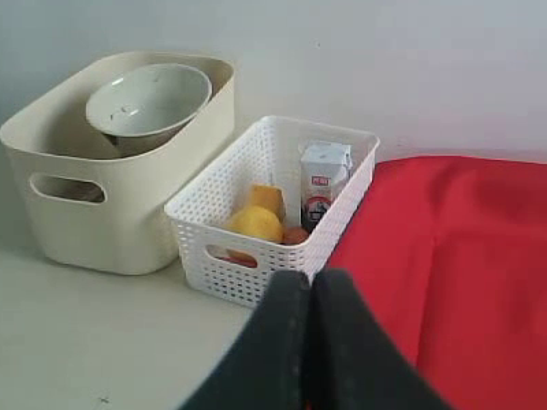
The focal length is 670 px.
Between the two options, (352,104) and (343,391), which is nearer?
(343,391)

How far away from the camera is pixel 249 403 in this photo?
0.08m

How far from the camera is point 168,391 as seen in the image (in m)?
0.57

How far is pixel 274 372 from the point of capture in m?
0.09

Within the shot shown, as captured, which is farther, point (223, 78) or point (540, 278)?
point (223, 78)

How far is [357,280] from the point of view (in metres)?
0.62

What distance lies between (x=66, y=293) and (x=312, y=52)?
1.182 feet

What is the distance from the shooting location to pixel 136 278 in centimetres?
69.2

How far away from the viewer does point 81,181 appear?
0.62m

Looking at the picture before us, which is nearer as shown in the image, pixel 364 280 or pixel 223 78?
pixel 364 280

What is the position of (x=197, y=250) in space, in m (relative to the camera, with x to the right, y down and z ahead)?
(-0.069, 0.041, 0.632)

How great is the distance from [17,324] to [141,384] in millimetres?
149

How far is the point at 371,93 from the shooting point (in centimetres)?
75.5

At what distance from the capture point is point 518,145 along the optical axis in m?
0.73

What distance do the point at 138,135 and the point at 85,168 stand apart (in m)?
0.06

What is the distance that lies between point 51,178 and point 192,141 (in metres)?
0.14

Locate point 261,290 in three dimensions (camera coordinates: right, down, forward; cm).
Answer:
(-1.0, 7.6, 62.2)
